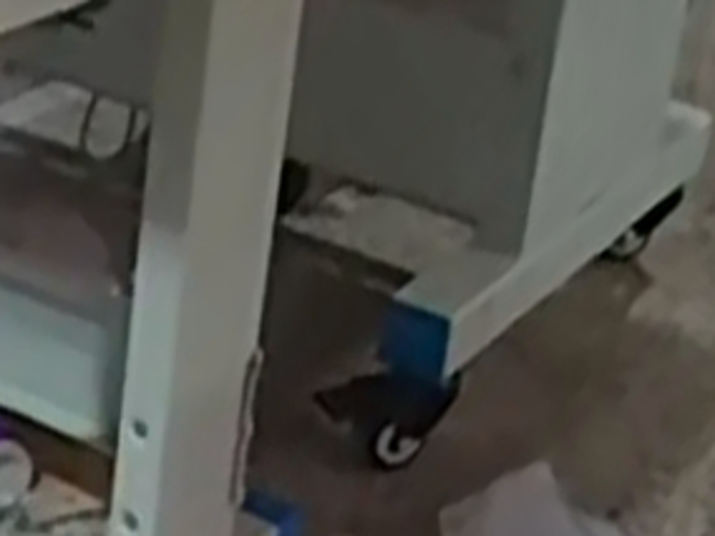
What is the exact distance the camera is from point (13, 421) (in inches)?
54.47

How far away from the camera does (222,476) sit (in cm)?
128.4

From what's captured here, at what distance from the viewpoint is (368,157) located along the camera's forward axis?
1593 mm

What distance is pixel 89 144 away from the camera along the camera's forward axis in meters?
1.872

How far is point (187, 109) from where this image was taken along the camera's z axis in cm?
111.1

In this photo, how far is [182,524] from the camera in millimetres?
1250

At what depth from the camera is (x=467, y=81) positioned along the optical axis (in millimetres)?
1459

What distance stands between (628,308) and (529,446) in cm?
23.6

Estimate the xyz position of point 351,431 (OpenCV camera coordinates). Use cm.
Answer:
(-0.5, 12.6, 150.5)

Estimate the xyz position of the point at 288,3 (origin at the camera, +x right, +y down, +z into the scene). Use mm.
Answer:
(-40, -151, 1110)

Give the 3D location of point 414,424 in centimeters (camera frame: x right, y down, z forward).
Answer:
(4.4, 12.2, 152.7)

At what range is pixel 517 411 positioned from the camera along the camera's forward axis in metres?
1.599

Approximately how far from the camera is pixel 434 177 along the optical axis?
1569 millimetres

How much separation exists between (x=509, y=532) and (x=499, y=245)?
31.7 cm
